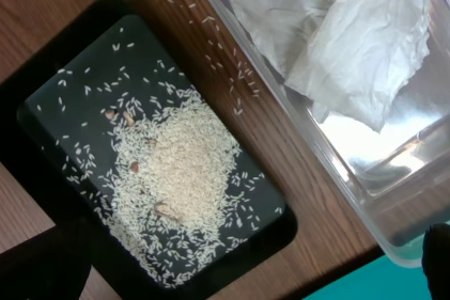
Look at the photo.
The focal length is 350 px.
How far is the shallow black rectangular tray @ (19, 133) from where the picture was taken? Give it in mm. 343 mm
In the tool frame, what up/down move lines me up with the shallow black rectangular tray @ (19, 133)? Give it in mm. down by 96 mm
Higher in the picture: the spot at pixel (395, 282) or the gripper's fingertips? the gripper's fingertips
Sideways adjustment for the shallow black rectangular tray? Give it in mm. left by 239 mm
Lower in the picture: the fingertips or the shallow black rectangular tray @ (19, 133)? the fingertips
